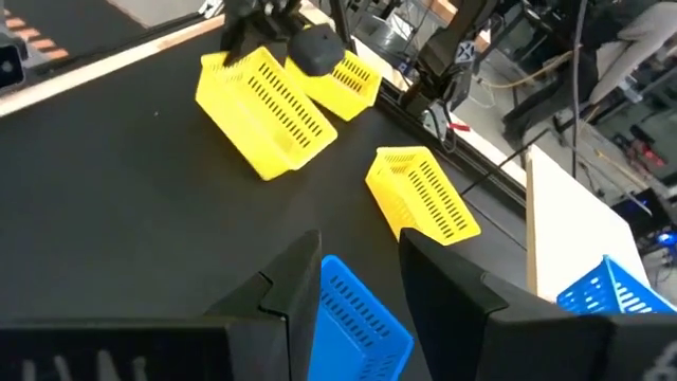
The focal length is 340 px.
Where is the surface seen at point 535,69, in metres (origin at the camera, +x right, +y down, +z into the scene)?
(2.185, -1.314, 3.775)

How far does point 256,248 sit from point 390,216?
19.4 cm

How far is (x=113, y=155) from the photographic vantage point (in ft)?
1.094

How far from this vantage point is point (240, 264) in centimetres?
33.5

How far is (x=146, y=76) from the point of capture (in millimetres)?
412

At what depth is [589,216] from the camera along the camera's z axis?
474 mm

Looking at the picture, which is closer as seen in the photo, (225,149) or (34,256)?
(34,256)

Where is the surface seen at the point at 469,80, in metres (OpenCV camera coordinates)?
(0.230, -0.188, 0.602)

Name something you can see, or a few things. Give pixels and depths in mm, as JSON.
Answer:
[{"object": "table", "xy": [159, 201], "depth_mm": 330}]

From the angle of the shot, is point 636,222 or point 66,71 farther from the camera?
point 636,222

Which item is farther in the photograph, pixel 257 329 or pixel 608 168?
pixel 608 168

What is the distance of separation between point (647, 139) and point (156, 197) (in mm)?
5148

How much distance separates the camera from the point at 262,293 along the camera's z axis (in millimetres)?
65

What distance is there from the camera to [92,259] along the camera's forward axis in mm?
273

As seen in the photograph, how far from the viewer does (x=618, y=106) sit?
12.129ft

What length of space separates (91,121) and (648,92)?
5066 millimetres

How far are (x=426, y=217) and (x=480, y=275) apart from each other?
45.4 cm

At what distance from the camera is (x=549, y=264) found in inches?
13.62
